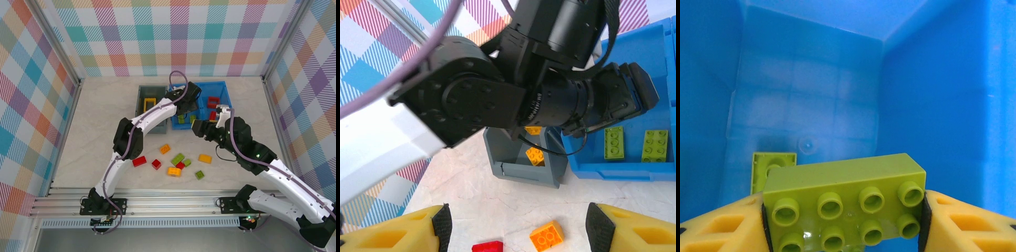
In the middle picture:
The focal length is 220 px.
Getting the TCP in line with the orange brick at (546, 236) takes 1.9 inches right and 9.2 inches down.
The horizontal offset in the image from the tool tip to the grey bin at (526, 172) is 0.7 inches right.
According to the wrist camera, the red brick at (487, 251) sits relative to the claw's center line at 12.2 inches down.
To bring the tool in line with the red brick at (487, 251), nudge it left.
